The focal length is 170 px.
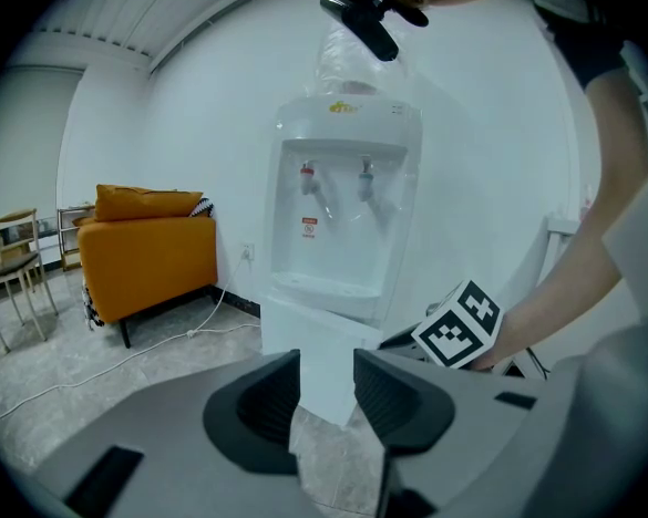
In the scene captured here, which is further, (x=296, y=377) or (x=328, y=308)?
(x=328, y=308)

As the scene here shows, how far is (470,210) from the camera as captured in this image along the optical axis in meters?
0.475

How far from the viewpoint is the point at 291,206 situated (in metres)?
0.355

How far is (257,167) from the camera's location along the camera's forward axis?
0.718 metres

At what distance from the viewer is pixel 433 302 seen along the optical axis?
22.74 inches

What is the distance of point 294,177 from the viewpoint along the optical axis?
33.8cm

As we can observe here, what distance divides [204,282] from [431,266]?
1.160 metres

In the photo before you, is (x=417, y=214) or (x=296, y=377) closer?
(x=296, y=377)

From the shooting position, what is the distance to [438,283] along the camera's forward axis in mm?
561

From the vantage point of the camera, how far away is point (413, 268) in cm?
58.3

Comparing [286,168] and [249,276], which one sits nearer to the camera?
[286,168]

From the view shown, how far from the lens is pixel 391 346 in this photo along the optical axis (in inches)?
10.19

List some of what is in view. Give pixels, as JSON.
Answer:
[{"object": "water dispenser", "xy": [341, 260]}]

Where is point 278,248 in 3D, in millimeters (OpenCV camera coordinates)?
(-102, -24, 367)

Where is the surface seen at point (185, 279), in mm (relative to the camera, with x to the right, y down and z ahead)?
(-738, 103, 739)

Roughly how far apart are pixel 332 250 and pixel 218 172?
897 millimetres

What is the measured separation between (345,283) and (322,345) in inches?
6.63

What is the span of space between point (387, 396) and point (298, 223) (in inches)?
13.54
